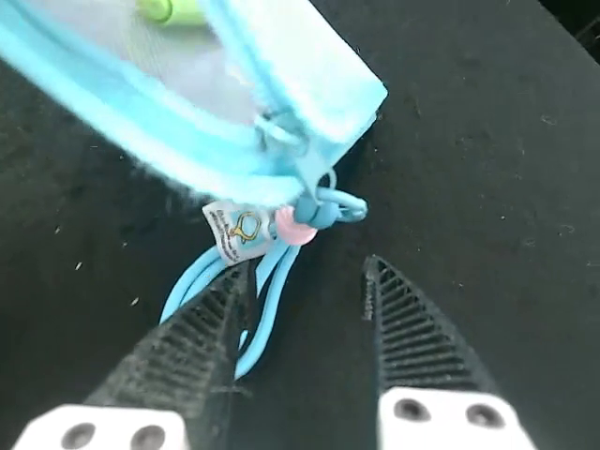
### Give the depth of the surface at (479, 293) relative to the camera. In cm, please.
Around 24.5 centimeters

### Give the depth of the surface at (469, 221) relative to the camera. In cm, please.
Around 26.0 centimeters

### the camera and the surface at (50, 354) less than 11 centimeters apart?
No

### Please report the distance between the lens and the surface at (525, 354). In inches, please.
Around 9.5 inches

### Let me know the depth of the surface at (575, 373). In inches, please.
Around 9.7 inches

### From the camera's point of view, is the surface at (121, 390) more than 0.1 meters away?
No

